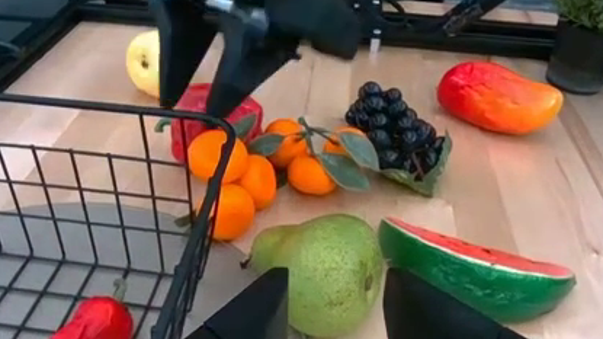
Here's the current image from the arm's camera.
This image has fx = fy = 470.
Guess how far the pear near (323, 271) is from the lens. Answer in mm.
Approximately 275 mm
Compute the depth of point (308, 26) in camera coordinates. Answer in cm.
Approximately 27.6 cm
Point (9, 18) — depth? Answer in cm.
Approximately 290.4 cm
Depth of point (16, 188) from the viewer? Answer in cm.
Approximately 42.2 cm
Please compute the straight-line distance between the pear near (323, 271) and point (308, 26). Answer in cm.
Approximately 14.1 cm
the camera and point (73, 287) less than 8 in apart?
No
